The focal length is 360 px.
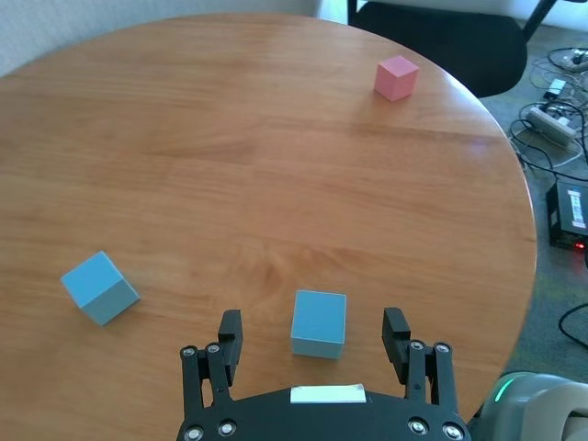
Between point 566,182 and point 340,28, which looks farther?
point 566,182

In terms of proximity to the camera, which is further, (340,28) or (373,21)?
(373,21)

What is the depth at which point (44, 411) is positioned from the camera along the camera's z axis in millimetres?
212

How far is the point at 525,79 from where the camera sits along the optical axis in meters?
1.712

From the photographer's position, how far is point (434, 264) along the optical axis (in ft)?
0.867

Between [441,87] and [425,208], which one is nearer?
[425,208]

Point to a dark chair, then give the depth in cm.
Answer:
(441, 40), 109.0 cm

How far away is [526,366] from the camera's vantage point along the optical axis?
0.928 meters

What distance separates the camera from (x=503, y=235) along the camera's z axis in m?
0.278

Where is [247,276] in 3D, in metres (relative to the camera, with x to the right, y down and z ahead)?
(-0.031, 0.038, 0.263)

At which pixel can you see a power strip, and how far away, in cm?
(551, 120), 139.0 cm

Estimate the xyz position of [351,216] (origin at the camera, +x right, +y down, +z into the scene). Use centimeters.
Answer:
(5.0, -0.6, 29.3)

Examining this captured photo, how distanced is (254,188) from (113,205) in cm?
12.1

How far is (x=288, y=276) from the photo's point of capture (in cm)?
26.2

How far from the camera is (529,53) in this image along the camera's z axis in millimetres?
1853

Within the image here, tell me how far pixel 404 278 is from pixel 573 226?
1160mm

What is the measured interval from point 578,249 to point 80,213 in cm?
136.3

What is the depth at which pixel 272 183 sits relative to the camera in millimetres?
318

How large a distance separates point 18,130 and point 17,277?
19.2 centimetres
